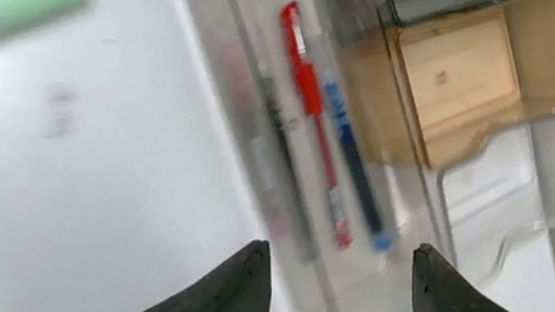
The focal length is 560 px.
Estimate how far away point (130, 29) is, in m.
0.29
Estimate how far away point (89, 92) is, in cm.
27.9
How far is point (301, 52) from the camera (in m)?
0.33
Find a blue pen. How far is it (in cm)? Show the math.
Position in the image: (331, 88)
Opposite edges: (326, 78), (385, 250)
Size in the image = sqrt((385 - 326)**2 + (250 - 78)**2) = 182 px
Actual size ~ 11.8 cm
Distance from the camera = focal length * actual size / size in the image = 560 * 11.8 / 182 = 36.3 cm
